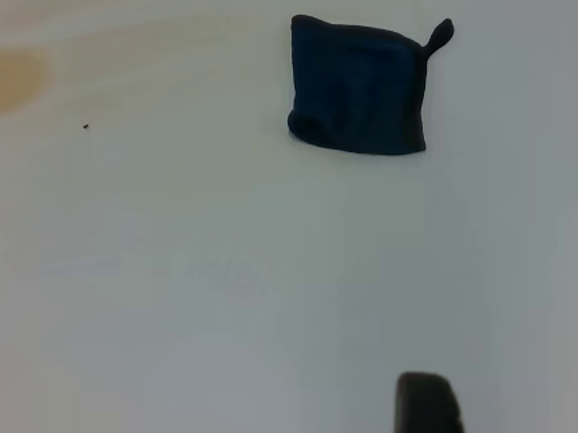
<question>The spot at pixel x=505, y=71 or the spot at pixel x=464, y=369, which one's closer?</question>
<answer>the spot at pixel x=464, y=369</answer>
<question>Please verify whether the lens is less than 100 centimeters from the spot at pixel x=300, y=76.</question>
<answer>yes</answer>
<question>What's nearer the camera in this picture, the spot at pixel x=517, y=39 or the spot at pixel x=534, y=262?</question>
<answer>the spot at pixel x=534, y=262</answer>
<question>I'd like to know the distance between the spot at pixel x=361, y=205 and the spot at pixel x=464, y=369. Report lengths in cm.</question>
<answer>13.0 centimeters</answer>
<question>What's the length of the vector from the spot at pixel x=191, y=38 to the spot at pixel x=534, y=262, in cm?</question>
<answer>31.0 centimeters</answer>
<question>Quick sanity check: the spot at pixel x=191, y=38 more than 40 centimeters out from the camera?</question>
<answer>yes</answer>
